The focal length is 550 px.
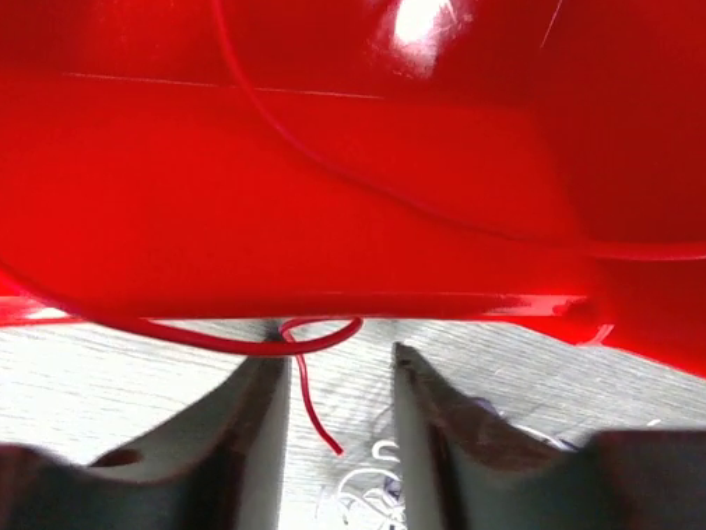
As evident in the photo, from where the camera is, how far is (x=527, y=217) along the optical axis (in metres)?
0.082

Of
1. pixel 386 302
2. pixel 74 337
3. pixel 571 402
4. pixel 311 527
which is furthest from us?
pixel 311 527

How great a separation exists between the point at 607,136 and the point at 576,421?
0.167 meters

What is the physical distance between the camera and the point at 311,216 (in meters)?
0.076

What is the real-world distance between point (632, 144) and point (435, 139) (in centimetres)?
2.9

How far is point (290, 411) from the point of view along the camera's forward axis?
17.5 cm

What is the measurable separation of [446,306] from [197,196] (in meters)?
0.037

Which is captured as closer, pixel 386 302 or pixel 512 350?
pixel 386 302

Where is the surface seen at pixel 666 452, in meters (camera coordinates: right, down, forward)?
(0.019, 0.012, 0.033)

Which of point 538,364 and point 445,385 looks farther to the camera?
point 538,364

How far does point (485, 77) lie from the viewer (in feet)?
0.317

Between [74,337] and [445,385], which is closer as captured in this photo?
[445,385]

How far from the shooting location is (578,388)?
19.5cm

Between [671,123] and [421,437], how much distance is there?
60mm

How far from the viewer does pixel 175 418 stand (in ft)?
0.303

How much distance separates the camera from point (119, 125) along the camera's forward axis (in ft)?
0.262

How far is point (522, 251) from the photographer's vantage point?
7.9 cm

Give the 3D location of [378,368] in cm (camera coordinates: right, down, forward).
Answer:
(0.8, 3.1, 16.5)

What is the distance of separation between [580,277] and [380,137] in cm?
3.7

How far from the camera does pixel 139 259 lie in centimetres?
6.7

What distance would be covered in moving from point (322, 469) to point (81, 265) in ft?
0.545

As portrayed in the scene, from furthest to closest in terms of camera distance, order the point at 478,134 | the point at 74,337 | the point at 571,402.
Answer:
1. the point at 571,402
2. the point at 74,337
3. the point at 478,134

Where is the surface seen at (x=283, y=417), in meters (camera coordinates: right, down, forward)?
(-0.019, 0.041, 0.145)
